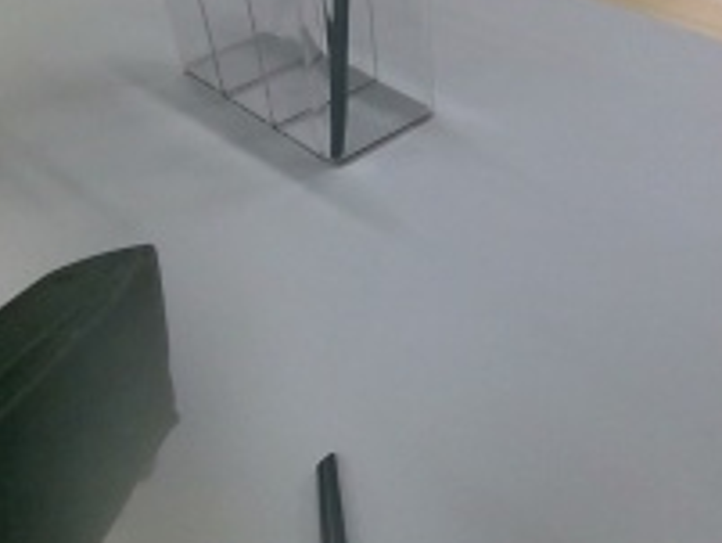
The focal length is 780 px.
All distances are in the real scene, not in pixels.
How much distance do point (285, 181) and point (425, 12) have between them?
0.286ft

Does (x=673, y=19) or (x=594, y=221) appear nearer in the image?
(x=594, y=221)

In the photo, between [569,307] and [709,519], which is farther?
[569,307]

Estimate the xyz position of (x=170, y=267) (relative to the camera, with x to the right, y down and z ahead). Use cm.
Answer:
(-6.5, -0.2, 28.6)

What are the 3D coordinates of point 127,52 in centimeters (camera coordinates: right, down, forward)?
(-11.9, -11.5, 41.8)

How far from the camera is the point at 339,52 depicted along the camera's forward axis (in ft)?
0.961

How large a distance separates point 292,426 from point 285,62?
144mm

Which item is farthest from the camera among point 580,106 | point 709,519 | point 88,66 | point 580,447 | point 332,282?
point 88,66

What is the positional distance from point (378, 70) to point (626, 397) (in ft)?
0.529

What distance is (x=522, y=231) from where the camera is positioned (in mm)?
278

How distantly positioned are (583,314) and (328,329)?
0.081m

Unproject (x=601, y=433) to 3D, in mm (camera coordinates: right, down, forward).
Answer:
(67, 45, 211)

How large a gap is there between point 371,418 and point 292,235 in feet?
0.293

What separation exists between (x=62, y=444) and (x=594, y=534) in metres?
0.155

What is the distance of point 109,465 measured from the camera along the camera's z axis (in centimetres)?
7.8

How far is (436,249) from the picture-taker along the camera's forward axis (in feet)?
0.905

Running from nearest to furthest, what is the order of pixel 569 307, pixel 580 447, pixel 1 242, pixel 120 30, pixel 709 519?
pixel 709 519, pixel 580 447, pixel 569 307, pixel 1 242, pixel 120 30

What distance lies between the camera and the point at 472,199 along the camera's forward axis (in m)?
0.294

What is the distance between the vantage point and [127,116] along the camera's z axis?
36.7 cm

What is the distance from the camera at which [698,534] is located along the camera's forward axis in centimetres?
18.6

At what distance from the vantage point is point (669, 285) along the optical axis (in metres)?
0.248

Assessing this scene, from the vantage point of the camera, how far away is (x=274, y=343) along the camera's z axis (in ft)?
0.829
